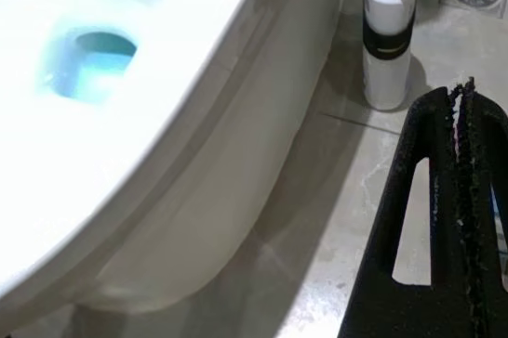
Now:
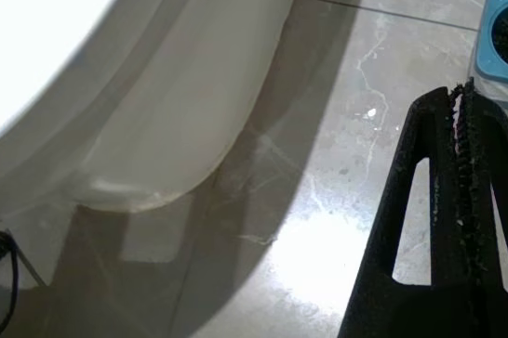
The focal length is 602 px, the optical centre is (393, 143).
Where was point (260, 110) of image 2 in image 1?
[264, 220]
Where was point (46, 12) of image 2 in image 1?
[89, 156]
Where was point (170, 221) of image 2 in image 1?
[167, 326]
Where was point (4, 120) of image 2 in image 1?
[41, 257]
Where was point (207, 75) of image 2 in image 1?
[219, 188]
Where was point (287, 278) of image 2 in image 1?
out of view
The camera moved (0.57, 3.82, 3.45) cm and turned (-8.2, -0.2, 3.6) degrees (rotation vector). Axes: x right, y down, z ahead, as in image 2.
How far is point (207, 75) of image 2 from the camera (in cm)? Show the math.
Same point in image 1: (219, 188)
Lens distortion: small
With the camera's turn undone = (219, 188) rotated by (8.2, 0.2, -3.6) degrees = (222, 113)
Parallax in y = 113 - 75 = 38 px
Pixels from centre = 113 - 143 = -30 px
Depth = (focal length * move down - pixels from centre * move ahead) / parallax = (602 * 3.82 - (-30) * 3.45) / 38 = (2299.64 - (-103.5)) / 38 = 2403.14 / 38 = 63.2 cm
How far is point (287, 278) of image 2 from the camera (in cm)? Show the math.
Same point in image 1: out of view, so can't triangulate
Depth by eye ≈ 67.6 cm
